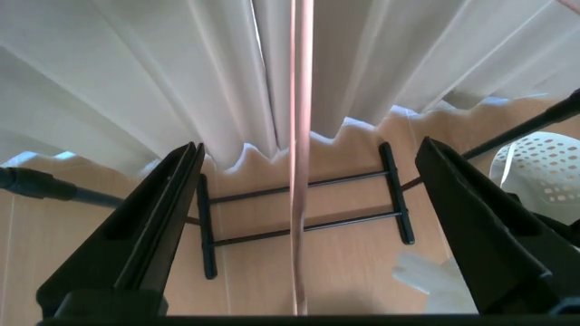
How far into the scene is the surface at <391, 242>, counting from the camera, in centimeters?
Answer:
112 cm
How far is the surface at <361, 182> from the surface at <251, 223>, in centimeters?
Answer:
46 cm
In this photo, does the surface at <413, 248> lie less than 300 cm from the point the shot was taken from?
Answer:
yes
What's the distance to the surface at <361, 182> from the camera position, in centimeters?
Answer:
119 cm
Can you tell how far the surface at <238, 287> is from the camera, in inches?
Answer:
43 in
